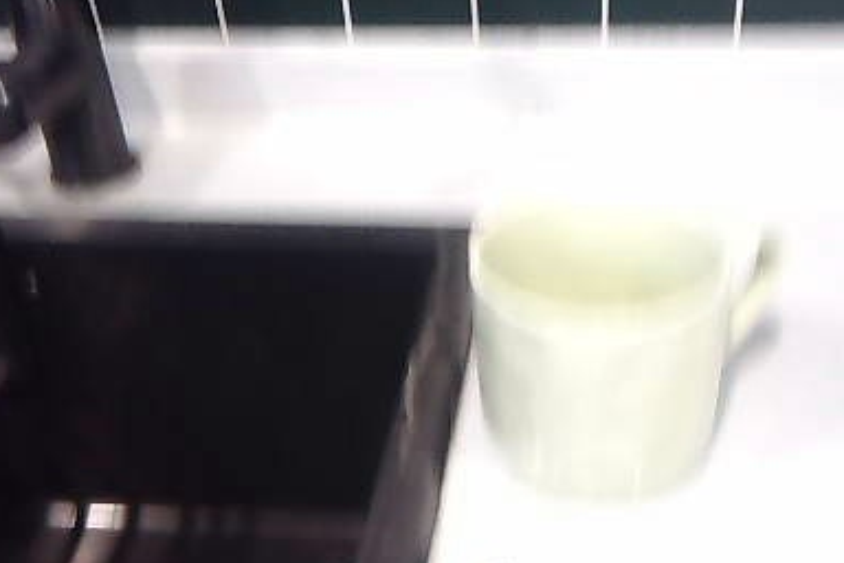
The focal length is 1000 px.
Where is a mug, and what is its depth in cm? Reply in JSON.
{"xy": [603, 350], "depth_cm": 31.5}
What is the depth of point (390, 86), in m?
0.614
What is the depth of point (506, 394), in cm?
35.1
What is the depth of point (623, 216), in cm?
36.7
